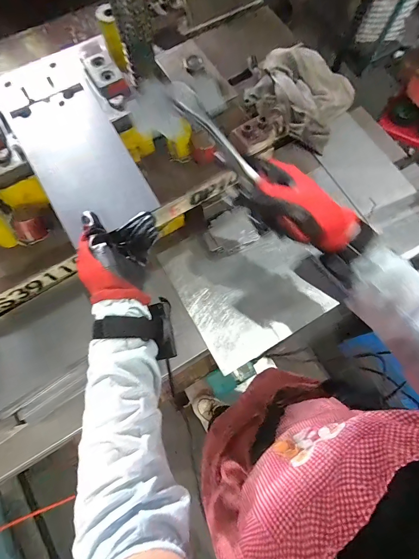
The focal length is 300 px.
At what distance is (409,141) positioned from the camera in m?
1.037

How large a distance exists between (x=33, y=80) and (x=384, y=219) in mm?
667

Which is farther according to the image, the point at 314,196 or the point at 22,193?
the point at 22,193

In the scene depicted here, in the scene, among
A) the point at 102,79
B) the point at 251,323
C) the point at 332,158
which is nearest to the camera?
the point at 102,79

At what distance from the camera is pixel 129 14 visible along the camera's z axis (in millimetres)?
372

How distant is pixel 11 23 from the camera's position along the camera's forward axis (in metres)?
1.630

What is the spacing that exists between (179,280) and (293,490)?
1.331ft

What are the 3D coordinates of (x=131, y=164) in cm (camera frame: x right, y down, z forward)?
(-10.5, -15.5, 41.1)

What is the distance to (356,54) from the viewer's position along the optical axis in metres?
1.986

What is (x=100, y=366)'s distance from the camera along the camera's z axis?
1.019 feet

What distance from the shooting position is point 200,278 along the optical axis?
0.587 m

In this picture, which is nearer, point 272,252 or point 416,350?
point 416,350

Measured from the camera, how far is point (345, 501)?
7.74 inches

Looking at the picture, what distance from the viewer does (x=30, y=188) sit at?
0.445m

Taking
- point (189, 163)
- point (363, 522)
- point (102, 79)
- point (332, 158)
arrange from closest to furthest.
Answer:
point (363, 522) → point (102, 79) → point (189, 163) → point (332, 158)

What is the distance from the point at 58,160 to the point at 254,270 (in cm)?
37.1

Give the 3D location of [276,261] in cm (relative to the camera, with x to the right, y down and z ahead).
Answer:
(13.0, -3.5, 58.7)

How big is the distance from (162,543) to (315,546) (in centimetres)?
12.8

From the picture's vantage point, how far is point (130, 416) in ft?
0.965

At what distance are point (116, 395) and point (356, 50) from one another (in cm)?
255.1

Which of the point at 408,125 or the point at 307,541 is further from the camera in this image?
the point at 408,125

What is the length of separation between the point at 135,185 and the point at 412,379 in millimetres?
413

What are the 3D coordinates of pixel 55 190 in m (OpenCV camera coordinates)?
(-0.201, -0.115, 0.396)
